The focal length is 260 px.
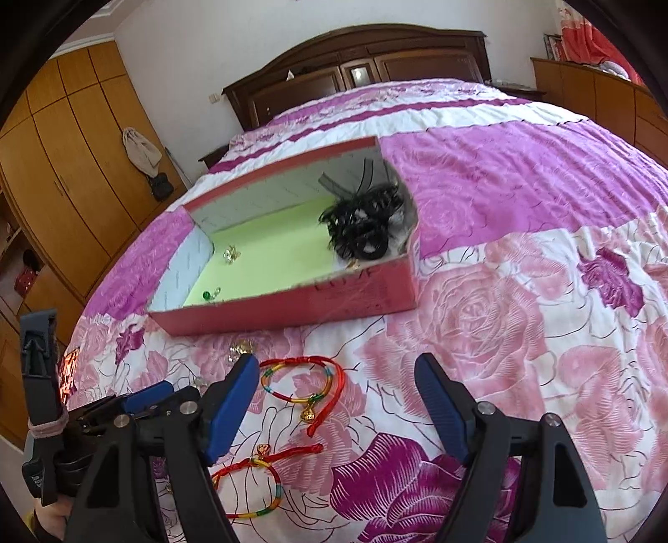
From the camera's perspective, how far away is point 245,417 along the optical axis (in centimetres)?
16.0

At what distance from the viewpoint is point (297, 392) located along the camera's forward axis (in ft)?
0.537

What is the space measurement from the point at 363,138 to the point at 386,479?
0.902 ft

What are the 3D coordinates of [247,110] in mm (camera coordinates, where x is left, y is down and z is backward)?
(693, -1421, -1578)

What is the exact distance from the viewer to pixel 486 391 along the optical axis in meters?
0.118

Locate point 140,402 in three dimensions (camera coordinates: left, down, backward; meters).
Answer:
(0.173, 0.100, -0.164)

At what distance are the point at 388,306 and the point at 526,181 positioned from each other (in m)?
0.249

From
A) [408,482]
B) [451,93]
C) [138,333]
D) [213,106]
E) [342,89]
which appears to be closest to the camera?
[408,482]

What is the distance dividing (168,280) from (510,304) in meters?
0.346

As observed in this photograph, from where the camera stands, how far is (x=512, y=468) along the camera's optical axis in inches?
3.23

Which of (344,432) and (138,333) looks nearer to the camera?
(344,432)

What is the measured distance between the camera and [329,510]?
9.9 cm

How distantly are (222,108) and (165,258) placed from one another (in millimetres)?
1990

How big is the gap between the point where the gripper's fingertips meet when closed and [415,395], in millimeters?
52

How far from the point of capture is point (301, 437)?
14.0 cm

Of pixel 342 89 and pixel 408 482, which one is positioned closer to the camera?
pixel 408 482

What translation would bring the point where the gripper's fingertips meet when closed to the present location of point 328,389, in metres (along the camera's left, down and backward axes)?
(0.005, 0.028, -0.028)

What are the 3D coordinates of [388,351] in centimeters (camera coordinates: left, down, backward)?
(-3.5, 4.0, -16.2)

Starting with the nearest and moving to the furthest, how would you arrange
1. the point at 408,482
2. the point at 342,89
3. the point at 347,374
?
1. the point at 408,482
2. the point at 347,374
3. the point at 342,89

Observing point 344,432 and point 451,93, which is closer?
point 344,432

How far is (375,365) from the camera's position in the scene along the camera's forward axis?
0.157 metres

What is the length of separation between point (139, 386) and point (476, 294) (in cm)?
32.8

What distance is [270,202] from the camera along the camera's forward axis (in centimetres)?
29.9

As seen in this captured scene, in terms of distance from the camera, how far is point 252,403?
16.7 centimetres

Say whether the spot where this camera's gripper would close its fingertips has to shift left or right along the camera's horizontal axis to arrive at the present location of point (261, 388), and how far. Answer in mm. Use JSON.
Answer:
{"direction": "left", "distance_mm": 55}

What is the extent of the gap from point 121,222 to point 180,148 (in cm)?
92.1

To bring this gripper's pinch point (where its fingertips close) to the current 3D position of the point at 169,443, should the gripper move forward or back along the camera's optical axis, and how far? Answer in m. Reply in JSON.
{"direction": "back", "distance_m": 0.077}
